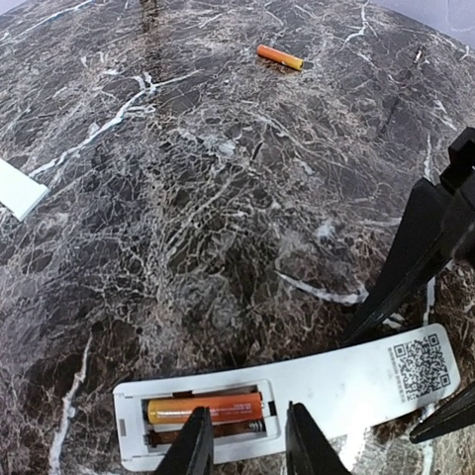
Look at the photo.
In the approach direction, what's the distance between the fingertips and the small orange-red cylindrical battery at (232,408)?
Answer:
0.016 metres
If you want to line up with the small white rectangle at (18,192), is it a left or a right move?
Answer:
left
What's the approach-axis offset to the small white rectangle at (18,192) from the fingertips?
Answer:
0.111 metres
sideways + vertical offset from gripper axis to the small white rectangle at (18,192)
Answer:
left by 0.141 metres and up by 0.041 metres
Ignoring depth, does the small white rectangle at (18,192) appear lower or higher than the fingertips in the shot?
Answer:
higher
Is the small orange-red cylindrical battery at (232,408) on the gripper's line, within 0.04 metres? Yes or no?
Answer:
yes
